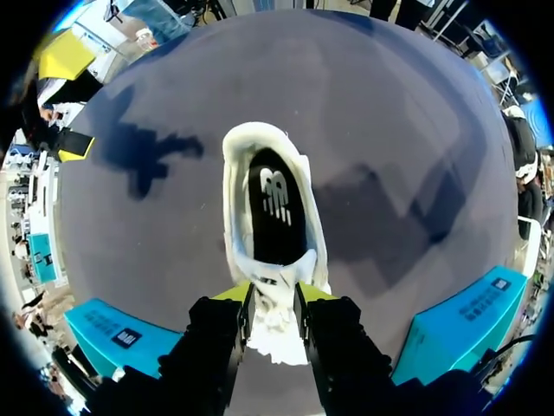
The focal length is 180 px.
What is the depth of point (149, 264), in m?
0.250
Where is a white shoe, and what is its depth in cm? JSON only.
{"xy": [275, 250], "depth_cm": 19.3}
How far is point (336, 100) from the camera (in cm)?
21.4
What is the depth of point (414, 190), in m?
0.209
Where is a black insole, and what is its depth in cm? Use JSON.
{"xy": [275, 201], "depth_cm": 18.8}
